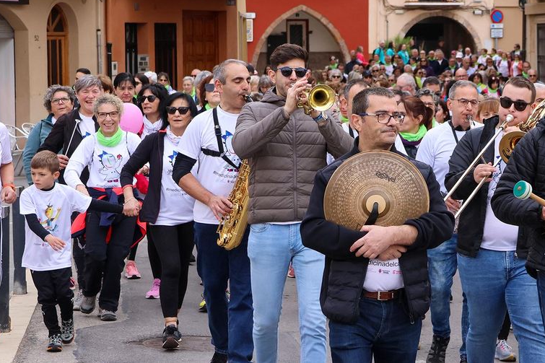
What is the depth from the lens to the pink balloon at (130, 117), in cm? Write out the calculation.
Edges: (131, 102), (131, 132)
True size parallel to the image plane ≈ 29.7 cm
Size in pixels = 132 - 102 = 30 px
Focal length ≈ 1170 px
Depth = focal length × true size / size in pixels = 1170 × 29.7 / 30 = 1158.3 cm
